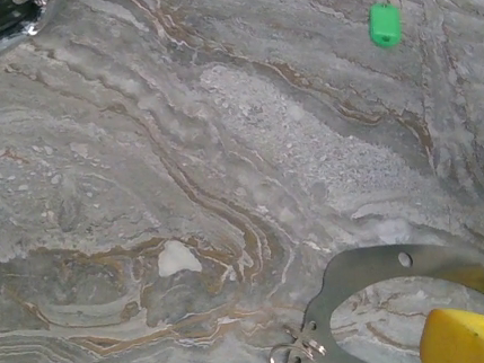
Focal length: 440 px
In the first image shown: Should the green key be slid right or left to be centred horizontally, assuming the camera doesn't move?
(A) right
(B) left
(B) left

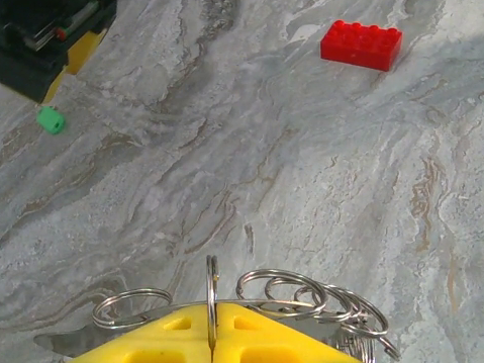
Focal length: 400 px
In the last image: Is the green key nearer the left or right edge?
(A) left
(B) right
(A) left

